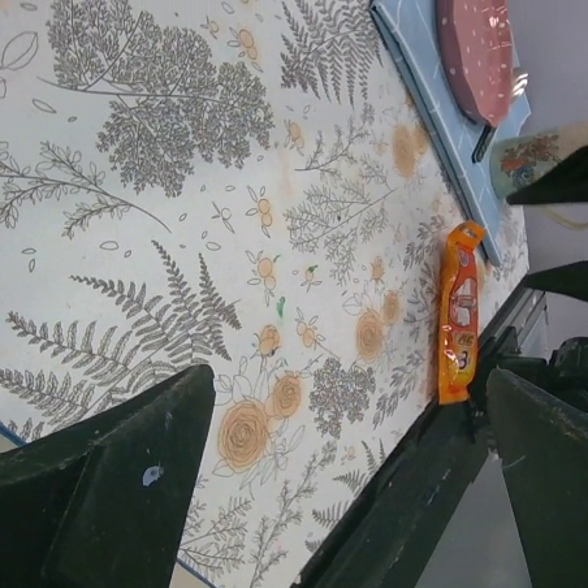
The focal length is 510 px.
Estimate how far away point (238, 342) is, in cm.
29.0
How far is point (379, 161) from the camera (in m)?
0.420
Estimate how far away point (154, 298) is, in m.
0.243
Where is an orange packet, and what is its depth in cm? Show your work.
Position in the image: (458, 279)
Opposite edges: (454, 402), (464, 222)
Size in pixels = sqrt((464 - 454)**2 + (402 - 222)**2) = 180 px
Real size ~ 17.9 cm
Distance from the camera = focal length * real size / size in pixels = 510 * 17.9 / 180 = 50.7 cm
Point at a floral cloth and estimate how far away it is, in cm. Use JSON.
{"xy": [189, 182], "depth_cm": 26.0}
